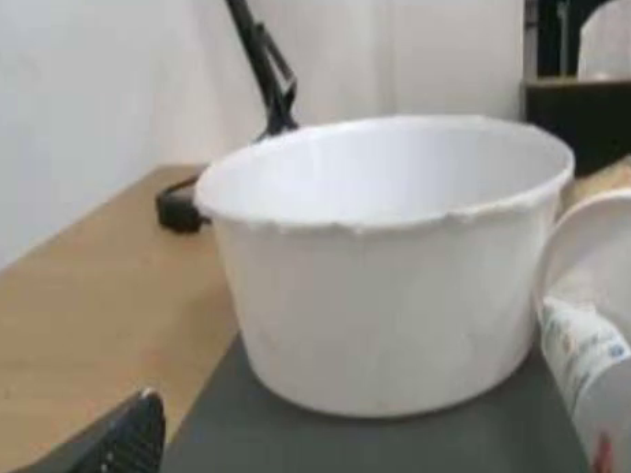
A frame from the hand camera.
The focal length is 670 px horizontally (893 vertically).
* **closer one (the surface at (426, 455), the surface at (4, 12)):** the surface at (426, 455)
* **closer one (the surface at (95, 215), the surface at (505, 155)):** the surface at (505, 155)
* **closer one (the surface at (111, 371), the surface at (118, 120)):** the surface at (111, 371)
